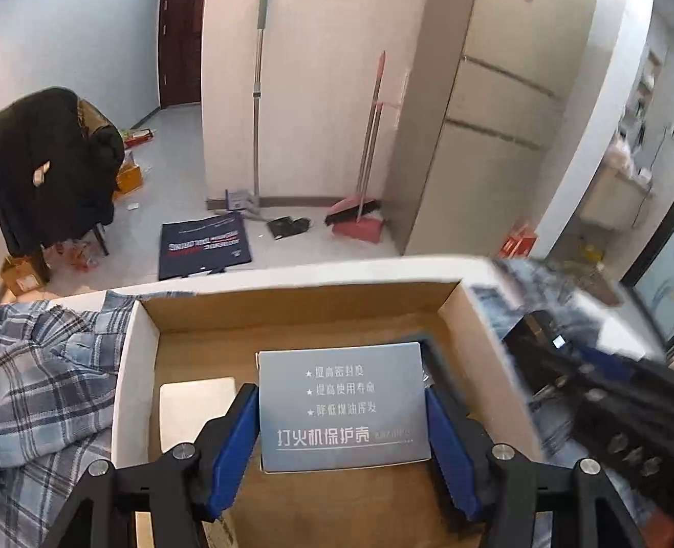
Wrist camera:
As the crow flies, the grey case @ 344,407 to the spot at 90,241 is 1.7 m.
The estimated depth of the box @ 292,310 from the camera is 0.2 m.
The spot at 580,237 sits 2.0 m from the camera.
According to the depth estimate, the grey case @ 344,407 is 0.1 m from the camera.
